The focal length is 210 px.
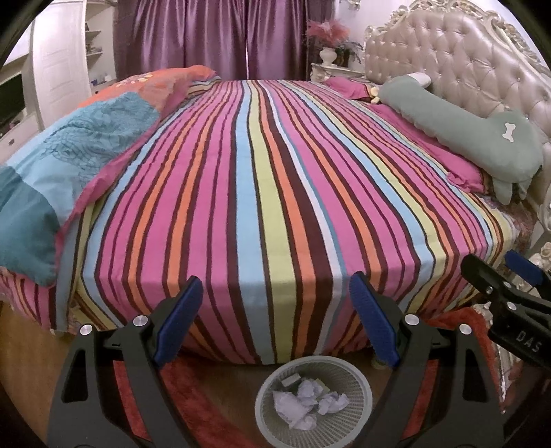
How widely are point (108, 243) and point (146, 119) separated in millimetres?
481

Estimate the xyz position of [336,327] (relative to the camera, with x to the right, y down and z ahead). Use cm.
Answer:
(10.3, 17.5, 31.8)

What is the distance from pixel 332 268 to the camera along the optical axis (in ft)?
0.86

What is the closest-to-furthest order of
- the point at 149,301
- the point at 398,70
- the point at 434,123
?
the point at 149,301
the point at 434,123
the point at 398,70

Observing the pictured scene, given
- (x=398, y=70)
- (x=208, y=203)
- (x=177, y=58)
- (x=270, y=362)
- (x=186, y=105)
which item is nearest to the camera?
(x=208, y=203)

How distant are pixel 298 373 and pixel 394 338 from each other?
0.52 m

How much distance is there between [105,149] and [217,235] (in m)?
0.37

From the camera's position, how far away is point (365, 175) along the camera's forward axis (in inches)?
15.90

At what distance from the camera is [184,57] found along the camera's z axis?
5.534 feet

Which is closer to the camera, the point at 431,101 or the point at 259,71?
the point at 431,101

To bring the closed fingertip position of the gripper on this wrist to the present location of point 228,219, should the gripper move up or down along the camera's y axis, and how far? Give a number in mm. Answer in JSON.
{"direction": "up", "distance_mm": 42}

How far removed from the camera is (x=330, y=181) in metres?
0.38

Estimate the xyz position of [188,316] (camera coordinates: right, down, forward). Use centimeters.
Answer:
(-4.1, 4.4, 8.8)

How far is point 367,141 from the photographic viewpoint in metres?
0.54

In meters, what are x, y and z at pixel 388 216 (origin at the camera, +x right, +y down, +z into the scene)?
(0.188, -0.012, 0.318)

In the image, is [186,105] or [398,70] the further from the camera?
[398,70]

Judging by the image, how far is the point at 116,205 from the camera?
1.037ft

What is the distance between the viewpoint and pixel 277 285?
252 mm

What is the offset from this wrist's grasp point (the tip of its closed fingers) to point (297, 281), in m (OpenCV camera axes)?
(0.028, 0.036, 0.123)

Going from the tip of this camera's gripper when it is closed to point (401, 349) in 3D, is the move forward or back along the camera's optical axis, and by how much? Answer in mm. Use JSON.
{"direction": "back", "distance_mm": 74}

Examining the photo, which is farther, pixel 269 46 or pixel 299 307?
pixel 269 46

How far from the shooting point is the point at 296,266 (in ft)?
0.86

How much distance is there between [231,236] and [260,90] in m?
1.04

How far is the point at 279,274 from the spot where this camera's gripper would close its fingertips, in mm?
128

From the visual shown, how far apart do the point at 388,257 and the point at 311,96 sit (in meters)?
0.95

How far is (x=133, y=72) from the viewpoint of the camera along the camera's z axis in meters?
1.64

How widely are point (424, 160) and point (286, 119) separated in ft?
1.47
